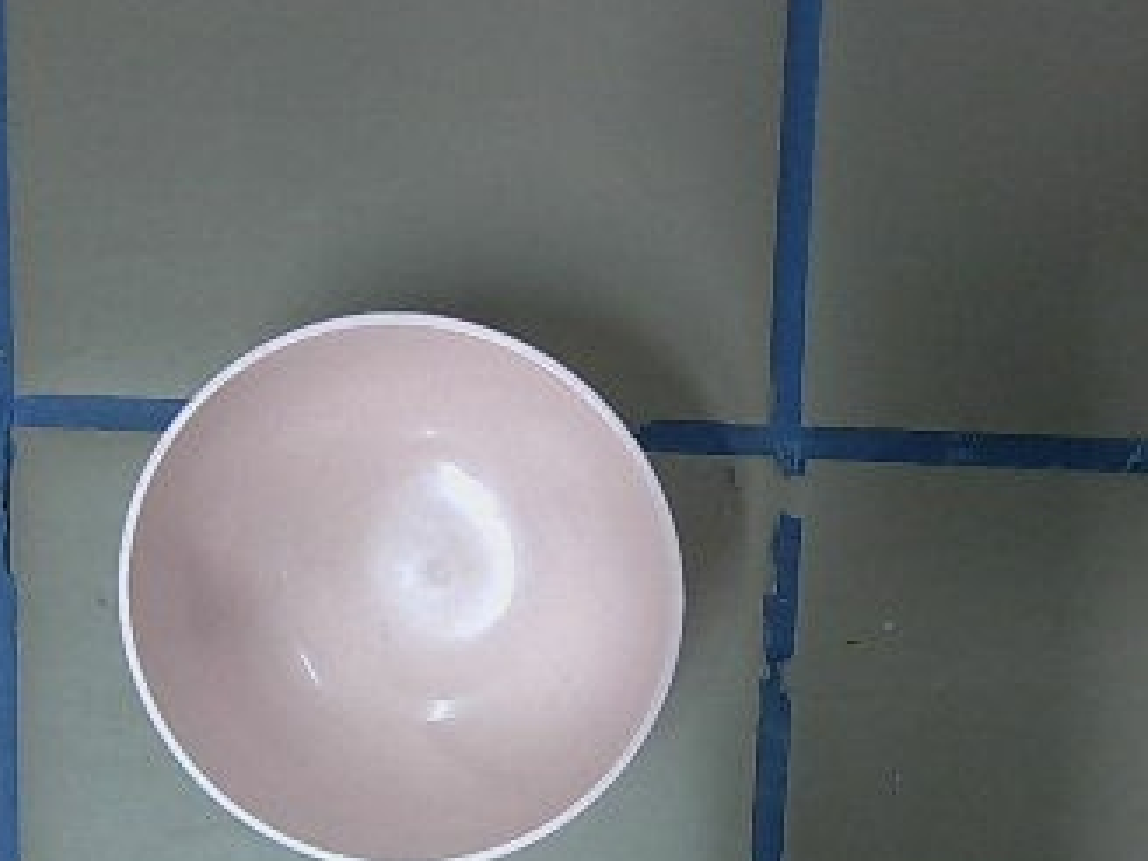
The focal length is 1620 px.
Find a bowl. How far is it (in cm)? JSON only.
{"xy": [400, 575], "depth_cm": 49.0}
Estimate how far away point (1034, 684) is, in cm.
49.6
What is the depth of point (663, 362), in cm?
48.4
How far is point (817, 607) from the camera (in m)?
0.494
